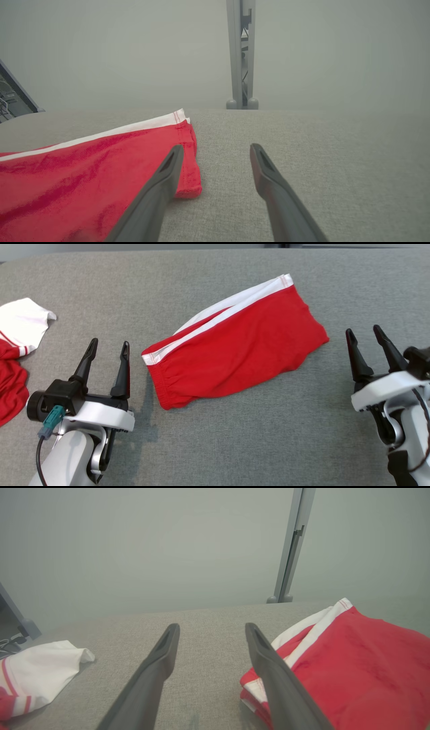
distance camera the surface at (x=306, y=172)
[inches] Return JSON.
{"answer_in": 6.9}
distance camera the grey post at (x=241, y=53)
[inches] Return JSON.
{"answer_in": 20.0}
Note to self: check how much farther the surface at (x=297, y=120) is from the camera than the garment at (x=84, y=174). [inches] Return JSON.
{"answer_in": 2.8}
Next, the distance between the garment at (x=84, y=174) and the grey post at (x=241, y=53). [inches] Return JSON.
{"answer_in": 19.5}
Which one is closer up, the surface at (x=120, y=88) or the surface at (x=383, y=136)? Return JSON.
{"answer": "surface at (x=383, y=136)"}
